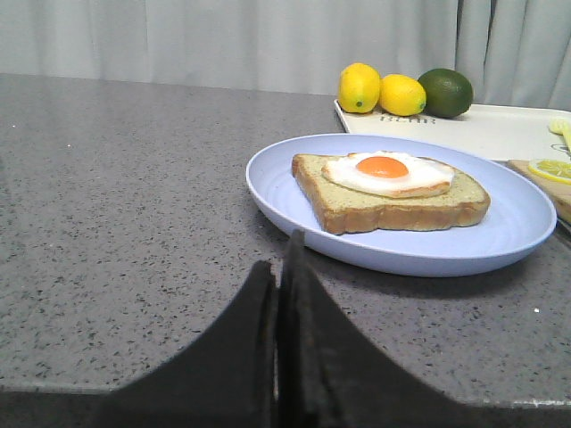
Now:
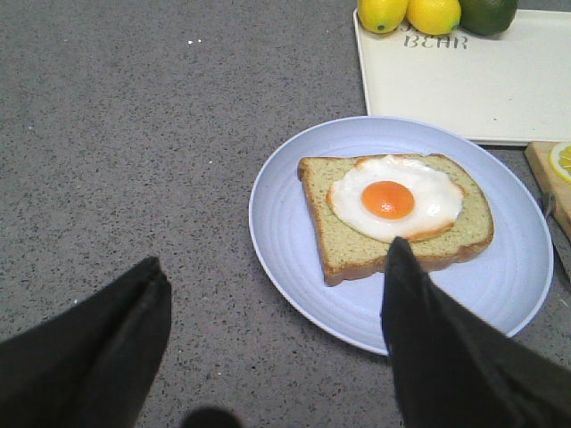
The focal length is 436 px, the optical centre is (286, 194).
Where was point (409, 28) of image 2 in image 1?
[383, 113]
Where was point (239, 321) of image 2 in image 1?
[233, 262]
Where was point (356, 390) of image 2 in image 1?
[368, 313]
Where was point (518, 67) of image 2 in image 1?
[483, 133]
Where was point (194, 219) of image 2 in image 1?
[187, 199]
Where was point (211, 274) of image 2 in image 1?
[203, 232]
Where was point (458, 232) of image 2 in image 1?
[454, 195]
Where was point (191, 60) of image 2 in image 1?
[190, 120]
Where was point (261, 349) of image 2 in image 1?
hidden
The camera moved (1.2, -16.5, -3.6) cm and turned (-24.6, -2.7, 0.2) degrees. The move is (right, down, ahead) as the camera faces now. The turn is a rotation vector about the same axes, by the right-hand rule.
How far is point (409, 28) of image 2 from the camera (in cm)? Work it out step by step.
In image 1: (383, 113)
Lens distortion: small
Corrected for the turn = (383, 113) rotated by (24.6, 2.7, -0.2) degrees = (427, -116)
Parallax in y = -116 - 28 = -144 px
Pixels from centre = -116 - 194 = -310 px
Depth = (focal length * move down - pixels from centre * move ahead) / parallax = (436 * (-16.5) - (-310) * (-3.6)) / (-144) = (-7194 - 1116) / (-144) = -8310 / (-144) = 57.7 cm
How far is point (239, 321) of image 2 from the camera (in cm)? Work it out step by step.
In image 1: (233, 262)
Lens distortion: small
Corrected for the turn = (233, 262) rotated by (24.6, 2.7, -0.2) degrees = (253, 71)
Parallax in y = 71 - 321 = -250 px
Pixels from centre = 71 - 194 = -123 px
Depth = (focal length * move down - pixels from centre * move ahead) / parallax = (436 * (-16.5) - (-123) * (-3.6)) / (-250) = (-7194 - 442.8) / (-250) = -7636.8 / (-250) = 30.5 cm
